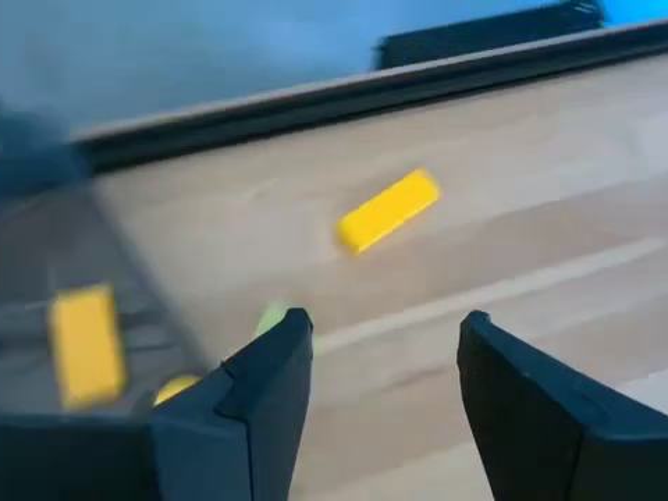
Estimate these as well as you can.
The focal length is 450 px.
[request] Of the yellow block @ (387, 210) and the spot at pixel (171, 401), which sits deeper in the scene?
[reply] yellow block @ (387, 210)
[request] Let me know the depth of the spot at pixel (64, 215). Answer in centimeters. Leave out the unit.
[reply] 29.8
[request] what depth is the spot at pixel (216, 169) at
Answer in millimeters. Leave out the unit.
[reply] 321
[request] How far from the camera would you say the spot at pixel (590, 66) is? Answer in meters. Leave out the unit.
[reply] 0.380
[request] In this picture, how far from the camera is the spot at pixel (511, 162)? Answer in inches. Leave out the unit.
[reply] 13.8
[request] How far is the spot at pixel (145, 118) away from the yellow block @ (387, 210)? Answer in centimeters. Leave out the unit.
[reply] 18.1
